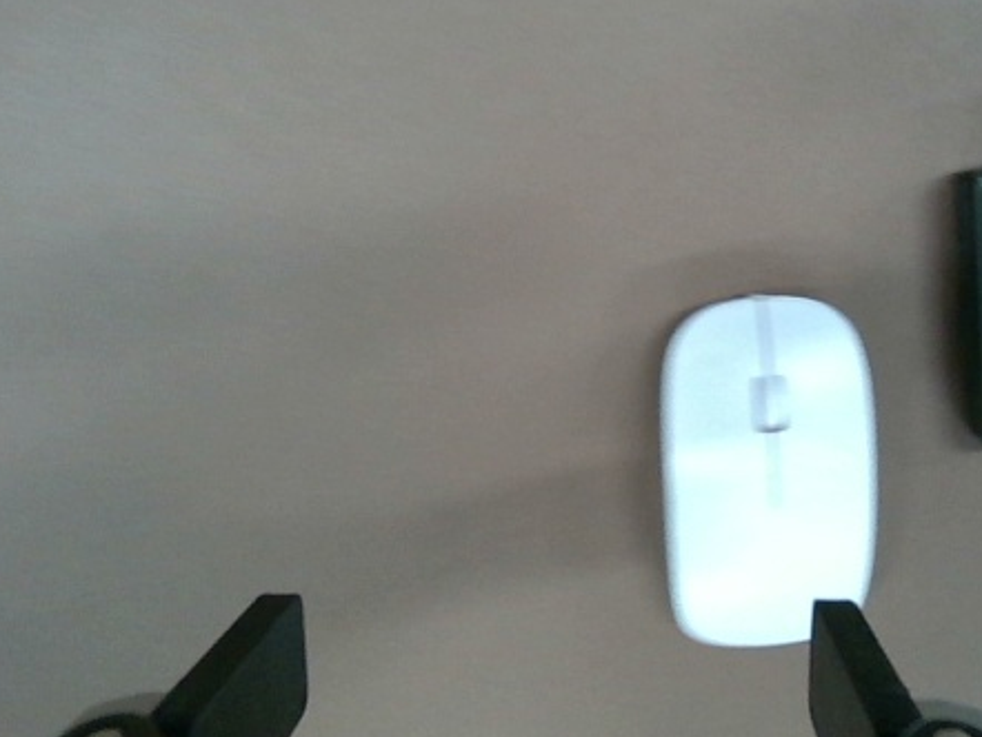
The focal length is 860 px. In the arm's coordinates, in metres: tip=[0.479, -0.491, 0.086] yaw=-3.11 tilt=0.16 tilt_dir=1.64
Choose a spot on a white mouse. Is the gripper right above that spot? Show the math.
White mouse: at (769, 411)
Going straight down, the gripper lands at: (574, 450)
Offset right in the image ≈ 0.054 m
Offset up in the image ≈ 0.019 m
Image right, in the arm's axes = (cos(yaw), sin(yaw)) = (cos(-3.11), sin(-3.11)) = (-1.000, -0.032)
Image up, in the arm's axes = (-sin(yaw), cos(yaw)) = (0.032, -1.000)
Move = offset right * image right + offset up * image up = 0.054 * (-1.000, -0.032) + 0.019 * (0.032, -1.000) = (-0.053, -0.021) m
Target = tip + move = (0.479, -0.491) + (-0.053, -0.021) = (0.426, -0.512) m
Length of the move = sqrt((-0.053)^2 + (-0.021)^2) = 0.057 m
Lined up (within 0.02 m)? 0.057 >= 0.02, so no
